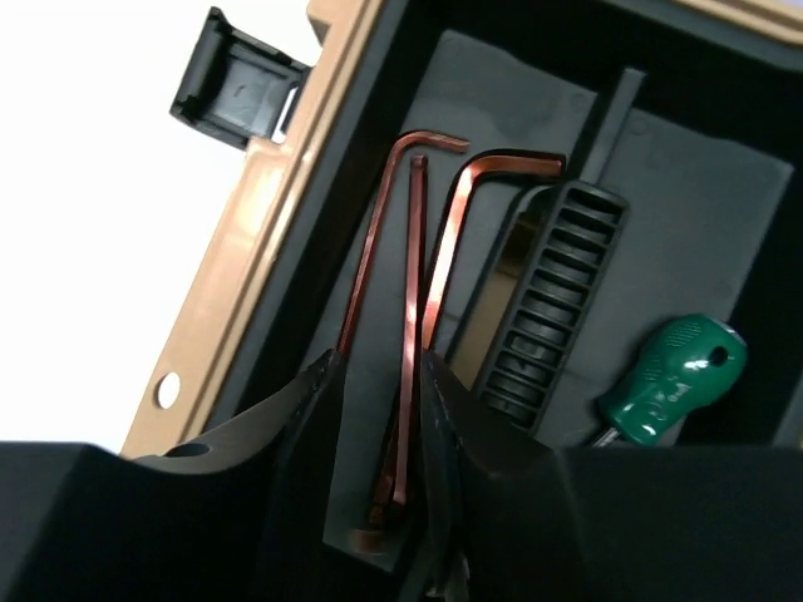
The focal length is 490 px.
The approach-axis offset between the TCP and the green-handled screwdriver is 3 cm.
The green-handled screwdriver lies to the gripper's right.
